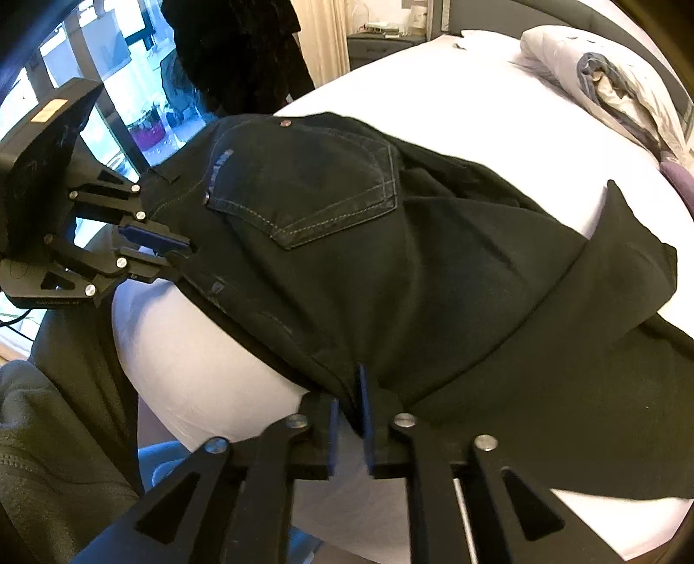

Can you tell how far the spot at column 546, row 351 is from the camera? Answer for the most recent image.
13.4cm

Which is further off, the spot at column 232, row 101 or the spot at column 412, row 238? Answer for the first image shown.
the spot at column 232, row 101

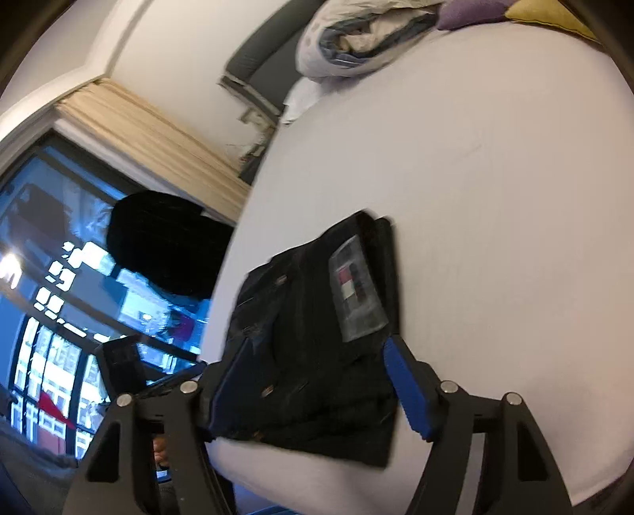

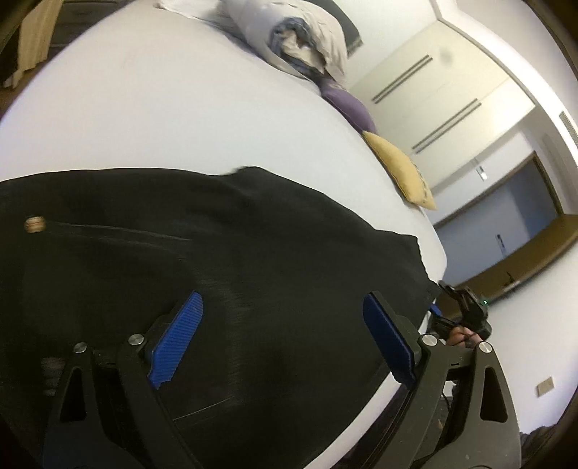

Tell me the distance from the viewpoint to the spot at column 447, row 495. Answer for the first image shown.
4.9cm

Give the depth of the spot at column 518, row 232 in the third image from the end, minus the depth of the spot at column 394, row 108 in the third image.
-268.5cm

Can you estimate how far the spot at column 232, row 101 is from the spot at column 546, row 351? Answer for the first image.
112.2cm

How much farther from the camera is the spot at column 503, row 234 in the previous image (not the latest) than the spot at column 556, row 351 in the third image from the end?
2.9cm

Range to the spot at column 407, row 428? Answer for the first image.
7.7cm

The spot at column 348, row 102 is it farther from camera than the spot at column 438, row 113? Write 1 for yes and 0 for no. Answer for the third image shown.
0

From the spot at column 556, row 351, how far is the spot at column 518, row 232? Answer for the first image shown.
8.6cm

